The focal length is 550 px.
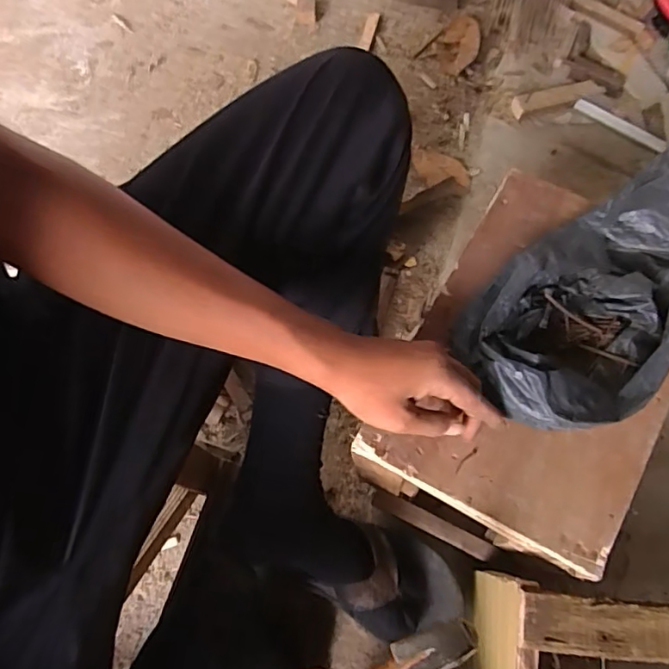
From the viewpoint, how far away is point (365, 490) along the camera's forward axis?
67.1cm

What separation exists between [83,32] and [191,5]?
0.180 m

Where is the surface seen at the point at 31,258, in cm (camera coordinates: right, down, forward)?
(-18.4, -4.5, 35.4)

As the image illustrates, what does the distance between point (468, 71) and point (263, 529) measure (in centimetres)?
76.9

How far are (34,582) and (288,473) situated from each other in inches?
10.05

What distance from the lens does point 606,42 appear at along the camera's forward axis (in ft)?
2.943

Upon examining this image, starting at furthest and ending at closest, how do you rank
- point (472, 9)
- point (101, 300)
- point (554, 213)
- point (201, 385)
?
point (472, 9) > point (554, 213) > point (201, 385) > point (101, 300)

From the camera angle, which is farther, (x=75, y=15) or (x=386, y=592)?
(x=75, y=15)

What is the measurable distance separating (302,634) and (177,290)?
42.1 cm

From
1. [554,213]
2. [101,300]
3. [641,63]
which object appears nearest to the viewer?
[101,300]

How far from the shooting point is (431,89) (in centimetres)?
91.6

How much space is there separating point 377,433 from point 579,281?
0.750 ft

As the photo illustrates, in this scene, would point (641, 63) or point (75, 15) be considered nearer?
point (641, 63)

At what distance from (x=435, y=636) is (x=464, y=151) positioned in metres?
0.718

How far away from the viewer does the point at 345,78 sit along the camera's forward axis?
1.526 ft

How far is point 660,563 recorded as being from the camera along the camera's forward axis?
61.9cm

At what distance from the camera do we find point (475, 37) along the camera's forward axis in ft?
3.042

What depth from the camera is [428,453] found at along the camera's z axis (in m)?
0.460

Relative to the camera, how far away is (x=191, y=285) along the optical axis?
0.373 meters

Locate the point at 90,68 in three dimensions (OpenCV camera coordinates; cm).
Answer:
(-38.3, -41.6, 93.4)

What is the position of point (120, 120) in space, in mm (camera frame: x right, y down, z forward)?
(-328, -325, 902)

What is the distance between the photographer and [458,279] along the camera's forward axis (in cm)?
51.4

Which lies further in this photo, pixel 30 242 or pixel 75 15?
pixel 75 15
